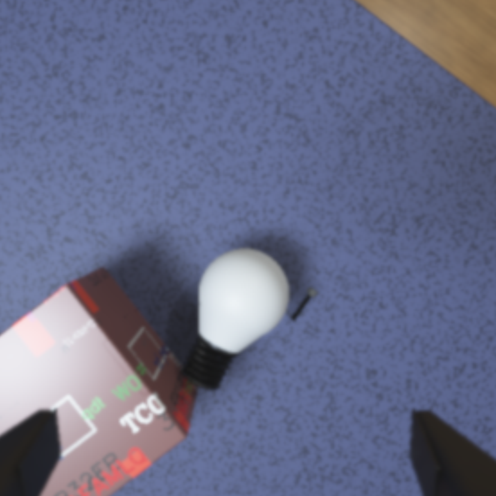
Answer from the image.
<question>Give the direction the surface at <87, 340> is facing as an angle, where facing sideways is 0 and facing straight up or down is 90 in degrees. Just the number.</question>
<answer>90</answer>
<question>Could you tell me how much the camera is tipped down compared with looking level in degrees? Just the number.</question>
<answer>85</answer>
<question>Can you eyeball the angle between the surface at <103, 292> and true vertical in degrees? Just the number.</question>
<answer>0</answer>
